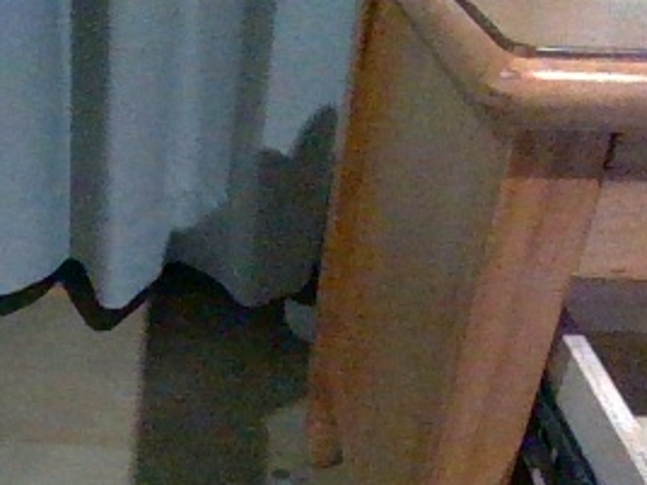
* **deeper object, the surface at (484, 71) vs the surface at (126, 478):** the surface at (126, 478)
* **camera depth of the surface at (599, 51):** 14.2 inches
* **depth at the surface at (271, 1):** 36.5 inches
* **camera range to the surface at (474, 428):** 17.3 inches
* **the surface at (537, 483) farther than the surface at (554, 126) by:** 2.8 inches
